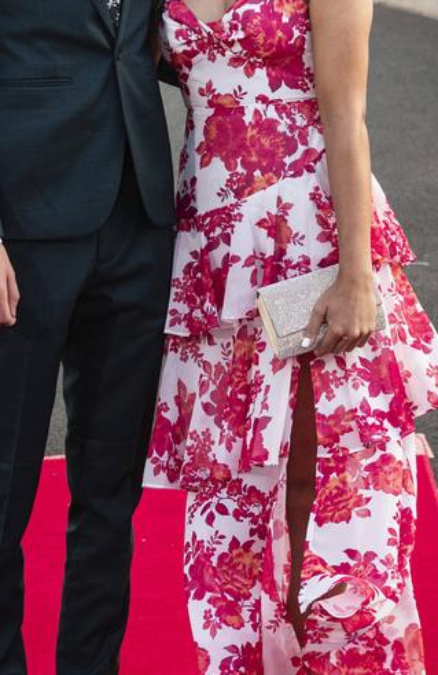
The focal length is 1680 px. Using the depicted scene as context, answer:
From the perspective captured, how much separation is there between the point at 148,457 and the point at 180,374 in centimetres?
19

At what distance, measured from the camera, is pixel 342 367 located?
343 cm

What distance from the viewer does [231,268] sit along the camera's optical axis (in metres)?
3.38

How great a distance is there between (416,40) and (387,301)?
10.8 meters

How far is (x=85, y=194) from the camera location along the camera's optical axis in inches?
128

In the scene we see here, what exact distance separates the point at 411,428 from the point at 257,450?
0.34 metres

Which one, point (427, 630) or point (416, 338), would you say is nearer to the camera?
point (416, 338)

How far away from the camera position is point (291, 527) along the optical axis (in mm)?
3484

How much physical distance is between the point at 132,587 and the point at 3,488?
1.30m

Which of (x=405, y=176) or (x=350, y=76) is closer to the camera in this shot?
(x=350, y=76)

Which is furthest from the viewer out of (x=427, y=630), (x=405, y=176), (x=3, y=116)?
(x=405, y=176)

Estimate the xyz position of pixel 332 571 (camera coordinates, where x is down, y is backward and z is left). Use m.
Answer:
(0.47, -3.40, -0.23)

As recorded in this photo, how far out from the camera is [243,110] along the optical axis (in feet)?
10.9

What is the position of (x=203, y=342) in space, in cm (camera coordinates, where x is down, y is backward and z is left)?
(1, -348, 3)

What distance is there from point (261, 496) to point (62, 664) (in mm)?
552

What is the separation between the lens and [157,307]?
3.40 m

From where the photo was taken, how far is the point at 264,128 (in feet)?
10.9

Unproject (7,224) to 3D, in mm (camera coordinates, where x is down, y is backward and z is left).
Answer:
(-219, -3250, 412)

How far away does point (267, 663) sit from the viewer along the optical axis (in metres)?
3.54

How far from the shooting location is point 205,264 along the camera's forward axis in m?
3.42

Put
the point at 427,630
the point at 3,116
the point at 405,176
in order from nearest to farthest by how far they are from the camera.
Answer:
the point at 3,116 → the point at 427,630 → the point at 405,176

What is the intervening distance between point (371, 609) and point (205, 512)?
40cm
